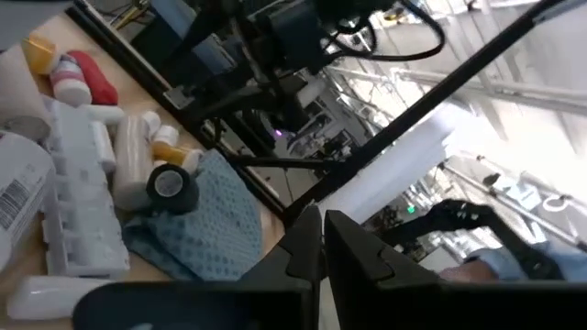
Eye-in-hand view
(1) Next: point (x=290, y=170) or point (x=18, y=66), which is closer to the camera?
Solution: point (x=18, y=66)
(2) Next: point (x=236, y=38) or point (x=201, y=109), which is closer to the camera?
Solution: point (x=236, y=38)
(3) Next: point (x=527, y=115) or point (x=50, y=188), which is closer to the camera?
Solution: point (x=50, y=188)
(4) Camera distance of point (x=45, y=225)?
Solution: 0.247 meters
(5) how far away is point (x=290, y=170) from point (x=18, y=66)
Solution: 0.676 meters
